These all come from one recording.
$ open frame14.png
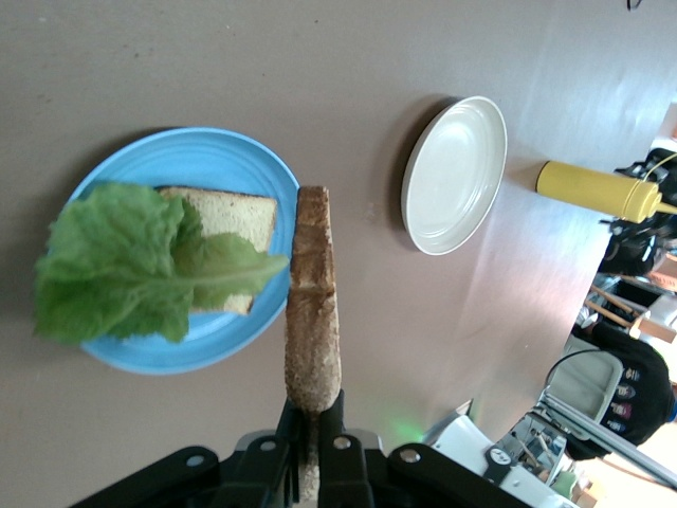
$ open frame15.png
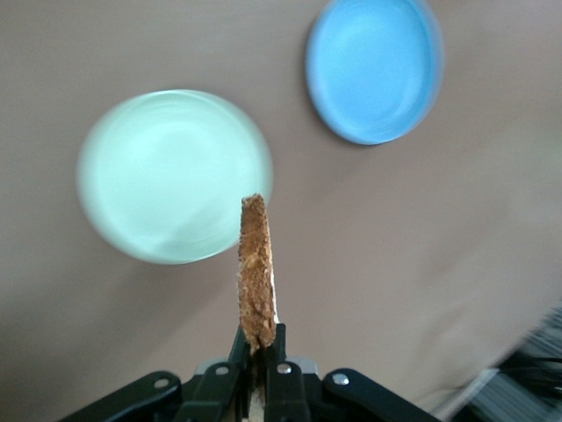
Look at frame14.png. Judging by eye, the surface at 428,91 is four hundred fifty millimetres from the camera.
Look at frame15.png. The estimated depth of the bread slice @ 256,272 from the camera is one hundred forty-eight millimetres.
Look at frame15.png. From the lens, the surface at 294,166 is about four hundred sixty-seven millimetres away.
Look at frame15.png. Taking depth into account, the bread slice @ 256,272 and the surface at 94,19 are three hundred fifty-three millimetres apart.
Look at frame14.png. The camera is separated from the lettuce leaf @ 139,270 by two hundred seventy-eight millimetres.
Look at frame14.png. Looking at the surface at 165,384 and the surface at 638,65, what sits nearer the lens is the surface at 165,384.
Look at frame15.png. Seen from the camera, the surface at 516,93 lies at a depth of five hundred seventy-eight millimetres.
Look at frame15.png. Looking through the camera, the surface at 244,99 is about four hundred twenty-one millimetres away.
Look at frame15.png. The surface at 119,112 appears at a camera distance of three hundred seventy-five millimetres.
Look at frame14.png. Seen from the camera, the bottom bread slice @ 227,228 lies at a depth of three hundred thirty-nine millimetres.
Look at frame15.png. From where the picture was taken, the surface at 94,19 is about three hundred forty-seven millimetres away.
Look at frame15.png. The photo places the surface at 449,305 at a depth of six hundred fifty-one millimetres.
